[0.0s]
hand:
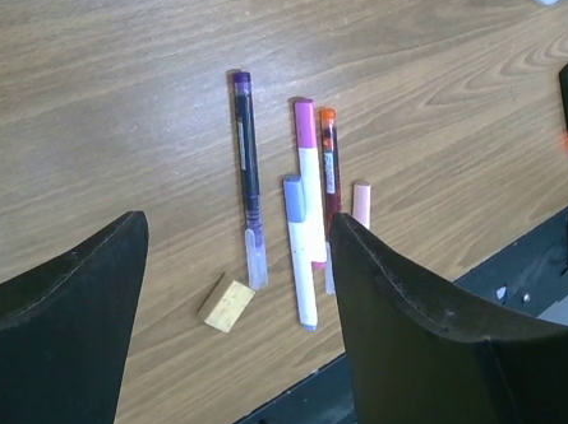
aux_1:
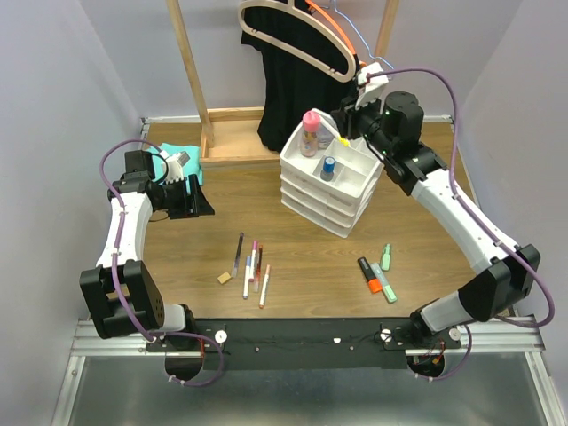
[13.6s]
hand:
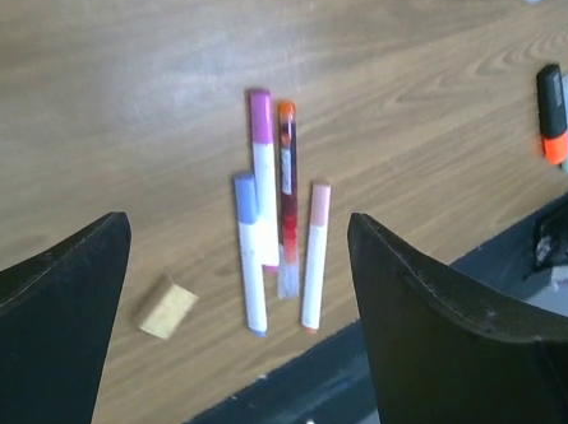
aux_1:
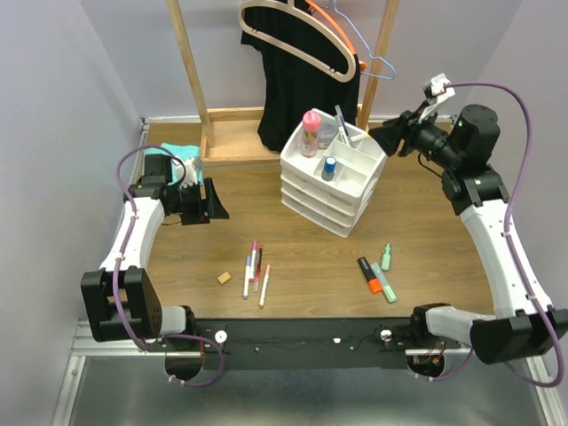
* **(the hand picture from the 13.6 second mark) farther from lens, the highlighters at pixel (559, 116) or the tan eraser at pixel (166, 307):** The highlighters
